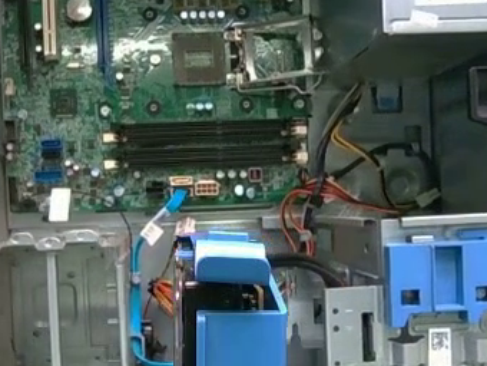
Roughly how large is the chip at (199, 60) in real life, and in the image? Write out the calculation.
True span ≈ 4.1 cm
Edge pixels: (199, 33), (199, 85)
Apparent span = 85 − 33 = 52 px
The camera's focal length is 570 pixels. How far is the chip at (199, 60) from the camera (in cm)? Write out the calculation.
Distance from the camera = focal length × true span / apparent span = 570 × 4.1 / 52 = 44.9 cm
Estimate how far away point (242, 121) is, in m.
0.453
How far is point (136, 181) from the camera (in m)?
0.454
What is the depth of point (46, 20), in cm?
43.5
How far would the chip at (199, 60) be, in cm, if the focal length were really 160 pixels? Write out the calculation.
Distance from the camera = focal length × true span / apparent span = 160 × 4.1 / 52 = 12.6 cm
